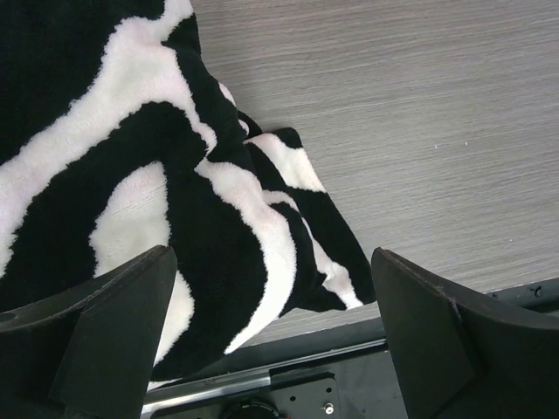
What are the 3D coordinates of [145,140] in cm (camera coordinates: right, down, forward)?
(-6.8, -3.5, 17.1)

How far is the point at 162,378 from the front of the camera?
0.23m

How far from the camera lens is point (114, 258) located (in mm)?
176

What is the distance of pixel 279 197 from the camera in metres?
0.25

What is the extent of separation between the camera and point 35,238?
15.1 cm

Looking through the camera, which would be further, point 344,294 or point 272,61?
point 344,294

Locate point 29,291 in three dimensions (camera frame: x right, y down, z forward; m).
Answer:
(-0.119, 0.038, 0.160)

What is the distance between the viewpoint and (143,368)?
11.4 centimetres

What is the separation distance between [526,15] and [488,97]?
8.5 cm

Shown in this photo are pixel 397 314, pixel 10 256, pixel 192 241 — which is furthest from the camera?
pixel 192 241

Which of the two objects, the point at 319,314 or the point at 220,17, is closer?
the point at 220,17

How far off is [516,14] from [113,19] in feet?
1.23

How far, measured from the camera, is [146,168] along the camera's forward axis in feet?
0.56

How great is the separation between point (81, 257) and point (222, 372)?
0.847ft

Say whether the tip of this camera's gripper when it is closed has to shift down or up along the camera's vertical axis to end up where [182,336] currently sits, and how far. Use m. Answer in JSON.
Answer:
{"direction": "down", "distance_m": 0.059}

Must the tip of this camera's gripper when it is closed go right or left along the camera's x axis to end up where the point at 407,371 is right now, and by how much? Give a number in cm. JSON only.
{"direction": "right", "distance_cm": 4.5}

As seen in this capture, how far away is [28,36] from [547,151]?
45.4cm

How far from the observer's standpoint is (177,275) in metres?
0.20

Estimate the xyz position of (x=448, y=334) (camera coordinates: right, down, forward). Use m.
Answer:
(0.042, 0.031, 0.084)

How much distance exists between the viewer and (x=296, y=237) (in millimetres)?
250

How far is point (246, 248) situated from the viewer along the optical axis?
216mm

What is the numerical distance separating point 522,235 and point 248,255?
0.34 meters

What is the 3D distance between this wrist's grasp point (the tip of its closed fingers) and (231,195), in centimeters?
7.1

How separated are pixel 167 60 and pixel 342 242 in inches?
9.10

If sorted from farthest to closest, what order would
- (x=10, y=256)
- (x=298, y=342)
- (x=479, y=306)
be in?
(x=298, y=342) > (x=10, y=256) > (x=479, y=306)

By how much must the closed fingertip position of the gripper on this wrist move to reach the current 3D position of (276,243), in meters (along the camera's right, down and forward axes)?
(0.001, 0.004, 0.084)
